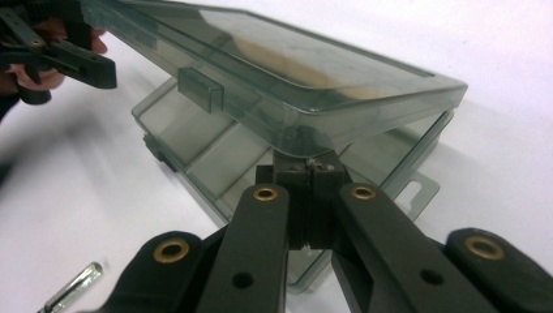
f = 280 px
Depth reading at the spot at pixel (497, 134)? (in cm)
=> 17.7
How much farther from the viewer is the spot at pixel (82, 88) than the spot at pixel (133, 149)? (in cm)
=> 9.9
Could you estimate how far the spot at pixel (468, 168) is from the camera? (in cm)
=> 17.2
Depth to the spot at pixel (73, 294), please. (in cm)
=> 20.2
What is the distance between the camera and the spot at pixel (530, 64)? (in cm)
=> 19.5
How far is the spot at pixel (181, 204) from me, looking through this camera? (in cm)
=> 22.0
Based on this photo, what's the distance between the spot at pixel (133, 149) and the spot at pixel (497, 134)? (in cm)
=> 29.3
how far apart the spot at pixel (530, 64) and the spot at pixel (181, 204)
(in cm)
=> 27.0
